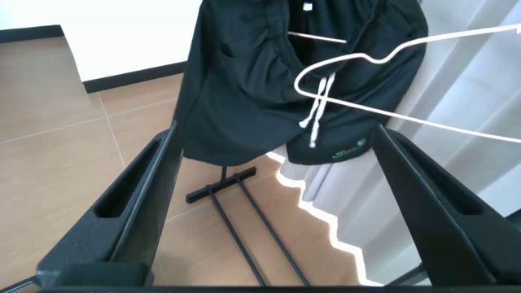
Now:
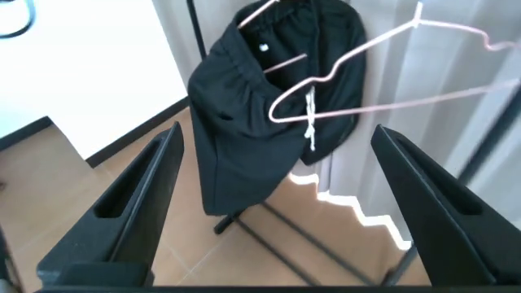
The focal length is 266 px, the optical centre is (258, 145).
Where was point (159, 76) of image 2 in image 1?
[187, 26]
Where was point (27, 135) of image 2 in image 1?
[33, 37]
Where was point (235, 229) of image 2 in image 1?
[207, 203]
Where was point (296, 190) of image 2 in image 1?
[280, 189]
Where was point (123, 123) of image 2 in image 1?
[133, 60]
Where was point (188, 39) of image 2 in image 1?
out of view
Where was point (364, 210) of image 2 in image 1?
[339, 233]
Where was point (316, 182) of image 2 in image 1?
[301, 189]
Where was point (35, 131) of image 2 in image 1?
[43, 36]
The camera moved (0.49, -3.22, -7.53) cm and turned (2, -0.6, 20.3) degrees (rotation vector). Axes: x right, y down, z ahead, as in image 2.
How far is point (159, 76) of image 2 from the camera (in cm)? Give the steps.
In image 1: (187, 26)
Lens distortion: small
With the camera's turn undone = (187, 26) rotated by (-2, 0.6, -20.3) degrees = (156, 68)
Parallax in y = 68 − 76 = -8 px, too small to triangulate
Depth ≈ 194.9 cm
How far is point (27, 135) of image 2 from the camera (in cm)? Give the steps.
In image 1: (33, 37)
Lens distortion: small
With the camera's turn undone = (33, 37) rotated by (-2, 0.6, -20.3) degrees = (18, 131)
Parallax in x = 18 − 27 = -9 px, too small to triangulate
Depth ≈ 209.6 cm
